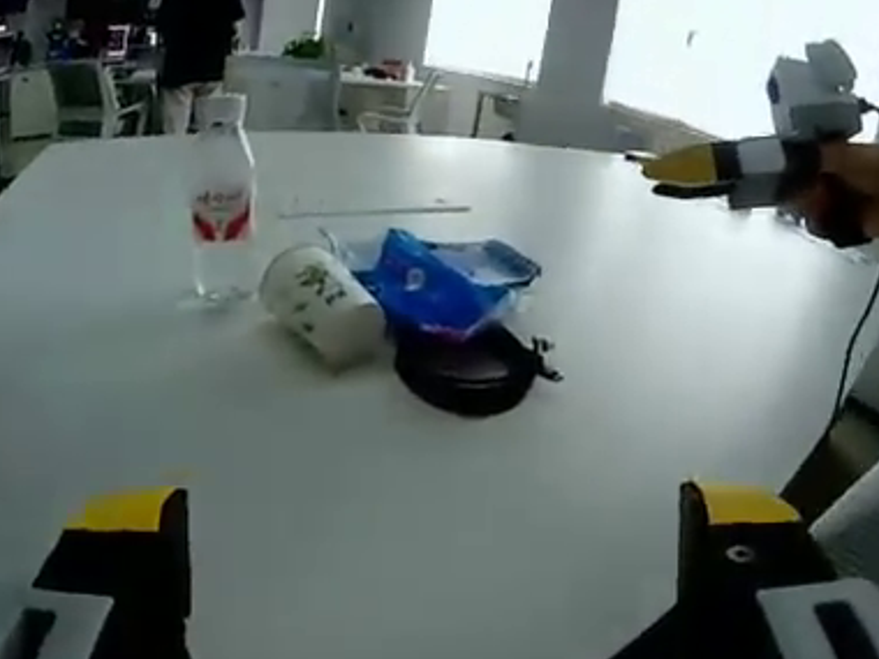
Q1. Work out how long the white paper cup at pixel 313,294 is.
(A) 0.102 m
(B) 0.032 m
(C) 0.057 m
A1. (A) 0.102 m

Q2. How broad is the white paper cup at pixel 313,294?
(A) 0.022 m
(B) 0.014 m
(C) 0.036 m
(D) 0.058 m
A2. (D) 0.058 m

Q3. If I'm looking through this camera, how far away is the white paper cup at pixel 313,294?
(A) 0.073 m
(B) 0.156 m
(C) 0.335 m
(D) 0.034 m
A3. (C) 0.335 m

